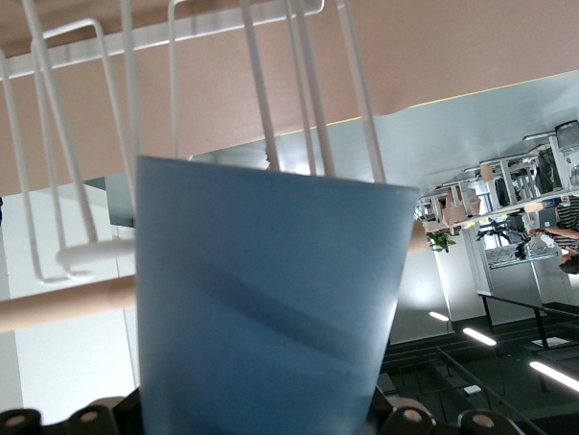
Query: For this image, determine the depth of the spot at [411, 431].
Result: 9.8 centimetres.
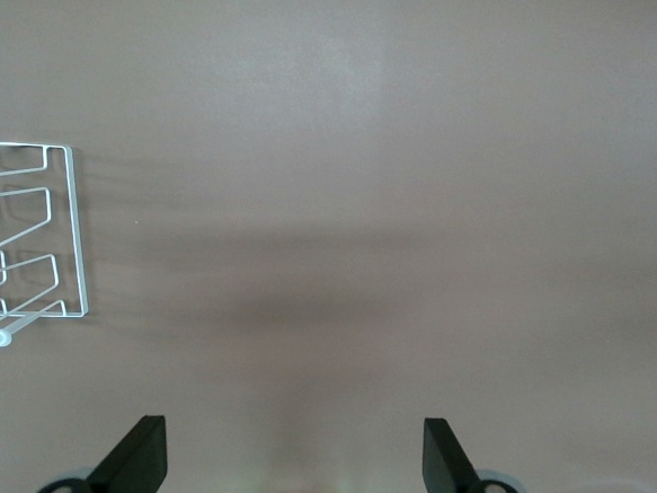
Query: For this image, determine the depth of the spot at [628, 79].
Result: 55.4 centimetres.
